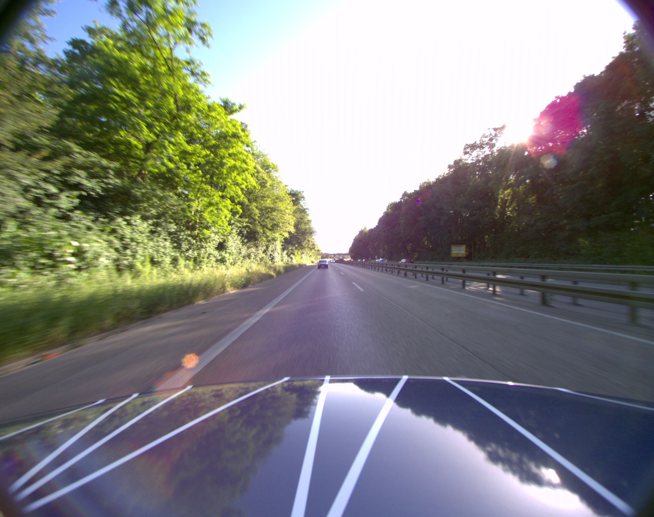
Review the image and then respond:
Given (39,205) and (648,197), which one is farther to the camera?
(648,197)

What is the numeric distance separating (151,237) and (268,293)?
622cm

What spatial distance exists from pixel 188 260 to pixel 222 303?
6872mm

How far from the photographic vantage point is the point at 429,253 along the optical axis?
53.2 m

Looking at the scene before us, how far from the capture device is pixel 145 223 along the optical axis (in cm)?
1107

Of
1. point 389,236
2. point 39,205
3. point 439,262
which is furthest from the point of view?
point 389,236

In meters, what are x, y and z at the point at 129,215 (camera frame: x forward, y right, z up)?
(9.74, -8.43, 1.92)

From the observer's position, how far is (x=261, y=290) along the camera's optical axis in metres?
13.0

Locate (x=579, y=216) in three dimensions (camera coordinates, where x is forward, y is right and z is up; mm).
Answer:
(23165, 25394, 4495)

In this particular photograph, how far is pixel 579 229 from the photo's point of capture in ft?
70.0

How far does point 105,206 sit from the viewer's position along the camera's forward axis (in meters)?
9.13

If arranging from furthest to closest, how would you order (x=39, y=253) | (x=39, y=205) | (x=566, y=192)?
(x=566, y=192) > (x=39, y=205) > (x=39, y=253)

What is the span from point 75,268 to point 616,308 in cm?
1471

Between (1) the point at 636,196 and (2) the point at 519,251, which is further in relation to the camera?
(2) the point at 519,251

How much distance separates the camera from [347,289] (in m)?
12.1

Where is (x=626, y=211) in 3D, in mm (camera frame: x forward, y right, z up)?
(18446, 23912, 3943)

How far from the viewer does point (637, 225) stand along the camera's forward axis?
57.9 ft

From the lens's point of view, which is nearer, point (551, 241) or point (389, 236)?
point (551, 241)

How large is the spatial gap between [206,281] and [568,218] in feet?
106

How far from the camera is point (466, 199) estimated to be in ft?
112

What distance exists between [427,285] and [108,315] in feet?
41.6

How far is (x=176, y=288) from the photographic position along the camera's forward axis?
28.6ft

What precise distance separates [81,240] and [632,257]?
3328cm
